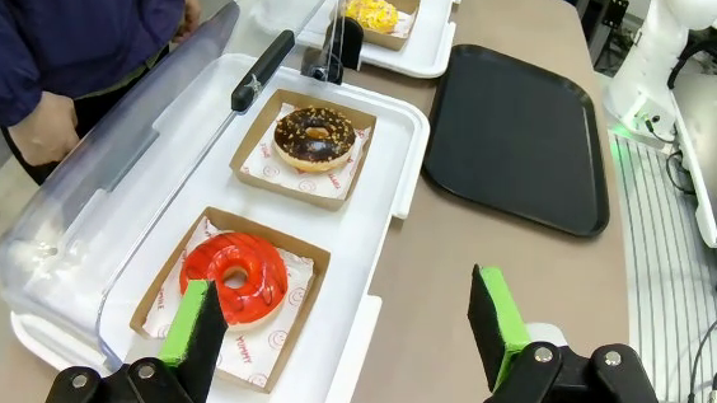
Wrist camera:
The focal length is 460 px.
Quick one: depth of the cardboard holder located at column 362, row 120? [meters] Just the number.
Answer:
0.560
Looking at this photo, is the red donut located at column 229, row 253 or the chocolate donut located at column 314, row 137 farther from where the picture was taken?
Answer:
chocolate donut
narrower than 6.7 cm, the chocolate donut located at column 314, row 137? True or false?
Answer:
false
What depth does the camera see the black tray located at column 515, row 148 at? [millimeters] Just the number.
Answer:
589
